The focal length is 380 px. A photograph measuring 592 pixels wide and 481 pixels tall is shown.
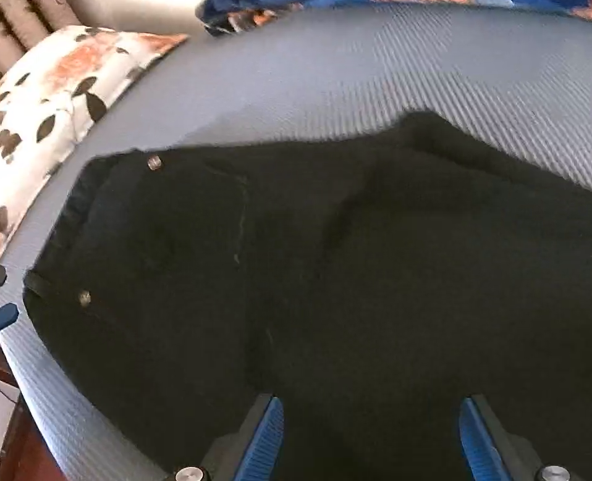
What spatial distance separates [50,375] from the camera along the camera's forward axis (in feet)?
0.880

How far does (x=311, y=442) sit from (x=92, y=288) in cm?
19.6

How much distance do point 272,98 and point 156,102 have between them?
24.2 centimetres

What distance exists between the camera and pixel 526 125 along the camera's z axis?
0.702ft

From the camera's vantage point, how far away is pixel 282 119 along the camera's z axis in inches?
12.60

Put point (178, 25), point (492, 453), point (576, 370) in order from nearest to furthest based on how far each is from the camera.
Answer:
point (492, 453) → point (576, 370) → point (178, 25)

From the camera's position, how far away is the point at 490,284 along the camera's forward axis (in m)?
0.161

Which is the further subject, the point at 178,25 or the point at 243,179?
the point at 178,25

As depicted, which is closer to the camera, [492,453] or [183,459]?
[492,453]

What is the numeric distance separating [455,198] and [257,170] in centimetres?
12.2

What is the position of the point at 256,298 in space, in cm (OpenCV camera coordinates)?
(-2.1, 3.0, 19.9)

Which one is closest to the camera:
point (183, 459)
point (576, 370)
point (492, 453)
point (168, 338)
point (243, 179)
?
point (492, 453)

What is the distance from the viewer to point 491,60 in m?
0.272

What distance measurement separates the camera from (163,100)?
49.0cm

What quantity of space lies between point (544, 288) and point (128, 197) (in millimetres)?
284

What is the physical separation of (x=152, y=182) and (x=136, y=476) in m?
0.201

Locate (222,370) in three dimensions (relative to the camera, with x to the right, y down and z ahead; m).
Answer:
(-0.039, 0.065, 0.184)

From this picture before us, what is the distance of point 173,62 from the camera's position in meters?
0.600

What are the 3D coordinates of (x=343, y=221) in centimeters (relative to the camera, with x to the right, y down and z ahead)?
(2.5, -1.0, 20.3)

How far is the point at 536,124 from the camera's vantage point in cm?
21.1

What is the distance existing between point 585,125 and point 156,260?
30.0 cm

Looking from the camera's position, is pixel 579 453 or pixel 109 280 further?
pixel 109 280

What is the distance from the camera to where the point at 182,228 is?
241 mm
